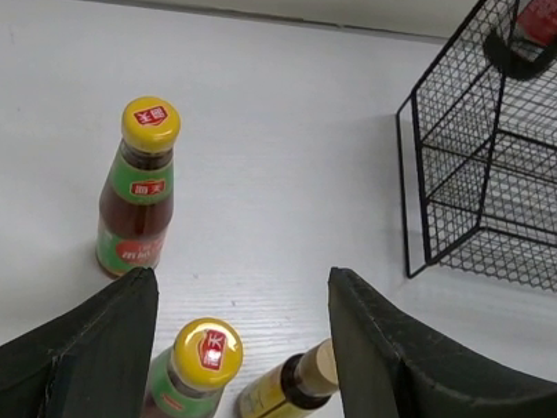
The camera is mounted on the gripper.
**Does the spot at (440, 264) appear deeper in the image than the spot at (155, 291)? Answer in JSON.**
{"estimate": true}

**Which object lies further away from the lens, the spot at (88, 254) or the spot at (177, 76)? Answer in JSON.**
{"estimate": "spot at (177, 76)"}

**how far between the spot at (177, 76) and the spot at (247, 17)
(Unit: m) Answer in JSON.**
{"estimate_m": 0.147}

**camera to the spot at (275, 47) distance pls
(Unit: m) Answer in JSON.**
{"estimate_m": 0.643}

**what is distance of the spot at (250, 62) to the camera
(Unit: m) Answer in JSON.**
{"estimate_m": 0.618}

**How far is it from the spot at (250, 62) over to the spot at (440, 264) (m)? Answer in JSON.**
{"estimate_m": 0.305}

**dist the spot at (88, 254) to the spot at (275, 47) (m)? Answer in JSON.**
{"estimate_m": 0.341}

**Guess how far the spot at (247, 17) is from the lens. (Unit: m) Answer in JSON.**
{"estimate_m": 0.660}

